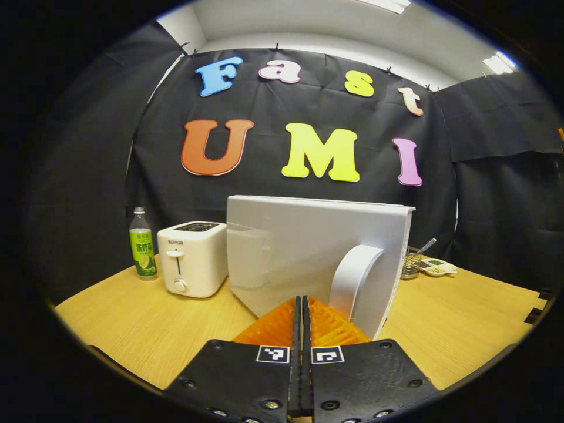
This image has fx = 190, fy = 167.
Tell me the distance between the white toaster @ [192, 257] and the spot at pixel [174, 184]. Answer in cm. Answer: ~49.7 cm
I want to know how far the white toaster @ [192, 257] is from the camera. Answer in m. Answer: ~0.318 m
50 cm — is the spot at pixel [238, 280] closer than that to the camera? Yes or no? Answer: Yes
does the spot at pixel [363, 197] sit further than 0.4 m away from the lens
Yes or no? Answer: Yes
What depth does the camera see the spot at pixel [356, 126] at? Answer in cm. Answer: ~77.1 cm
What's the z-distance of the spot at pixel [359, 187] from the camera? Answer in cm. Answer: ~76.2 cm
